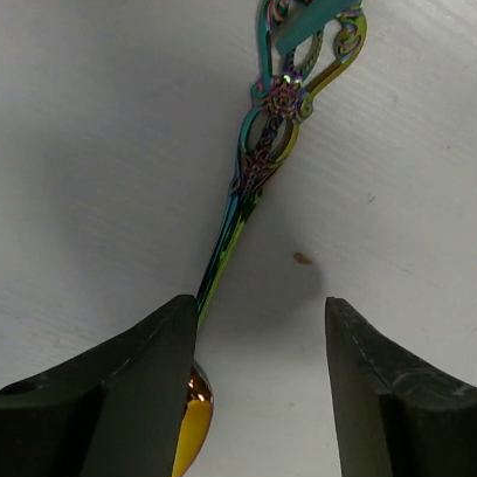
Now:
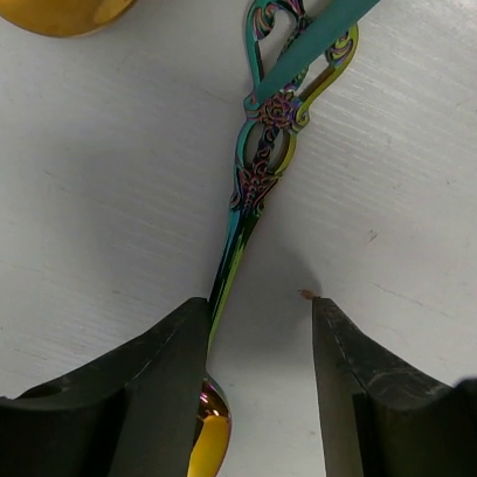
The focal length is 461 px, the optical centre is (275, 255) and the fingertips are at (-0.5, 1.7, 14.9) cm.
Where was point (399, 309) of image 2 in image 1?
[389, 279]
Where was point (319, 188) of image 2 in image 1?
[318, 176]
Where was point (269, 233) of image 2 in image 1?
[266, 218]
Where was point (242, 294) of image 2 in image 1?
[234, 278]
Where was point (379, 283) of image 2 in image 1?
[372, 256]
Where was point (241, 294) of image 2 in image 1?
[233, 278]
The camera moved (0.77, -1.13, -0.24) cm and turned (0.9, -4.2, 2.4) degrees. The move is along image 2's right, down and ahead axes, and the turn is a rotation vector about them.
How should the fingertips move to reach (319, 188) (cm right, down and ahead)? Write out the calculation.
Match in image 1: (318, 176)
Lens distortion: small
Without the rotation = (318, 176) rotated by (-0.9, 4.2, -2.4) degrees = (349, 180)
Shift in x = 349 − 319 = 30 px
Pixels from centre = 349 − 275 = 74 px
Depth = (focal length × move right − pixels from centre × move ahead) / shift = (461 × 0.77 − 74 × (-0.24)) / 30 = (354.97 − (-17.76)) / 30 = 372.73 / 30 = 12.4 cm
Right of the camera = (x − centre x) × depth / focal length = (319 − 275) × 12.4 / 461 = 1.2 cm
Down from the camera = (y − centre y) × depth / focal length = (188 − 255) × 12.4 / 461 = -1.8 cm
From the fingertips = (right, down, depth) − fingertips = (1.2, -1.8, 12.4) − (-0.5, 1.7, 14.9) = (1.7, -3.5, -2.5) cm
If I closed now, would that point be between the fingertips? no
